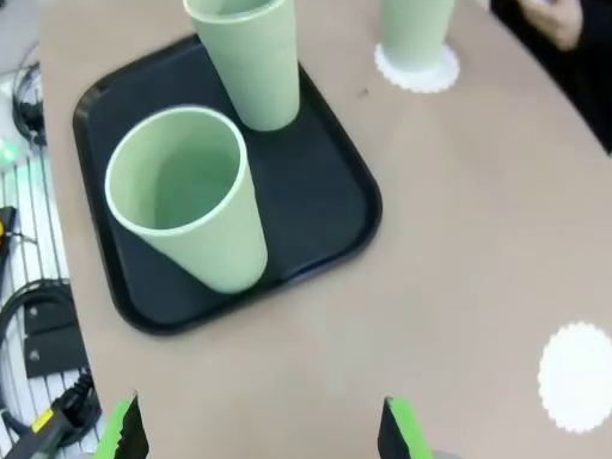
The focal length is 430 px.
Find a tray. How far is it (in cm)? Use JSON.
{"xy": [319, 202], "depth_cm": 38.7}
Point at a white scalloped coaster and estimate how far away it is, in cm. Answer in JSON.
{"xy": [434, 80], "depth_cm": 40.4}
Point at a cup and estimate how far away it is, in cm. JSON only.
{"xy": [179, 188], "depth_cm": 31.7}
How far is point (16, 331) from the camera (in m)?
0.583
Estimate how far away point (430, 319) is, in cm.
34.5
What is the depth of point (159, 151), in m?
0.273
